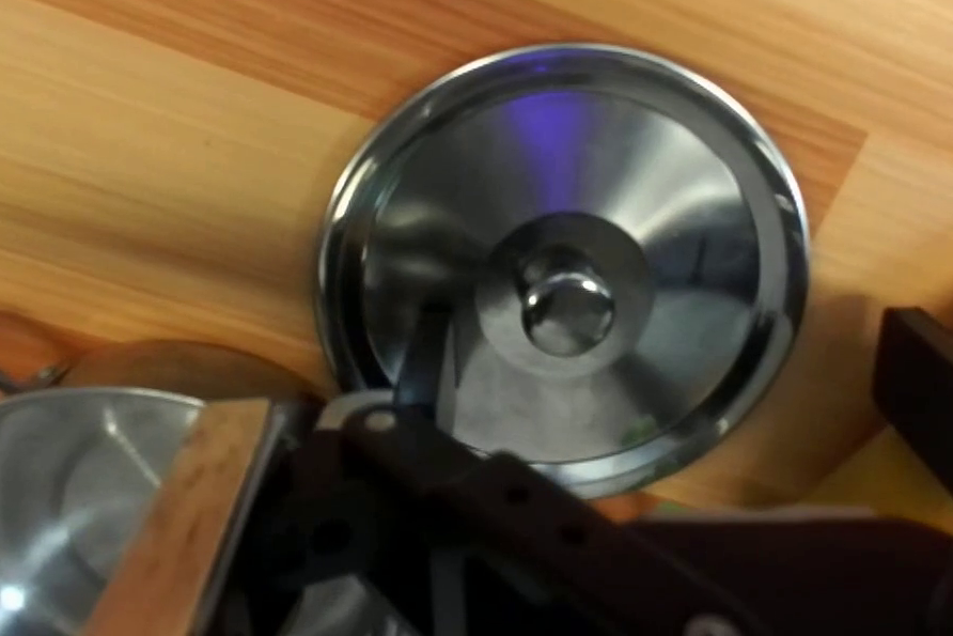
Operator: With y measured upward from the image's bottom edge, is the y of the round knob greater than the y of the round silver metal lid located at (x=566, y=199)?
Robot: no
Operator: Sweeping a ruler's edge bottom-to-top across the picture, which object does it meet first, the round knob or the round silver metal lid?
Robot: the round knob
